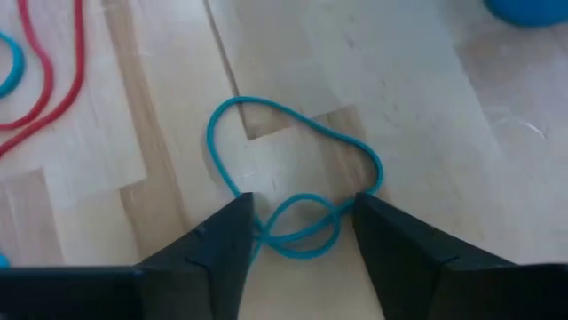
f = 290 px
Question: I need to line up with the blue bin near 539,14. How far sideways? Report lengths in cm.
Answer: Right by 7.4 cm

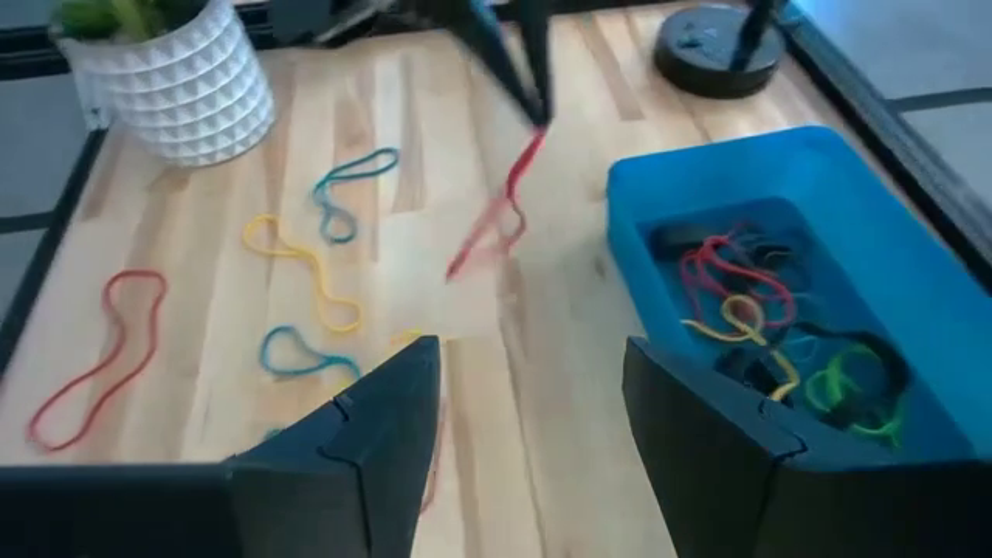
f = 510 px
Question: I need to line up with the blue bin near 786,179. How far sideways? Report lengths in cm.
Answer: Right by 23.2 cm

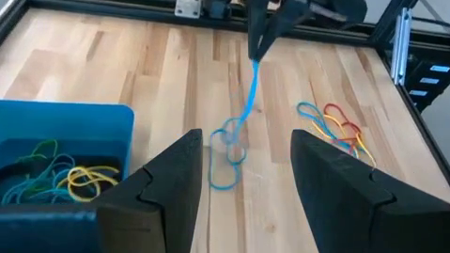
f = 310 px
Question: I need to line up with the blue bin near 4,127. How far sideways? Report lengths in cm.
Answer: Left by 28.7 cm

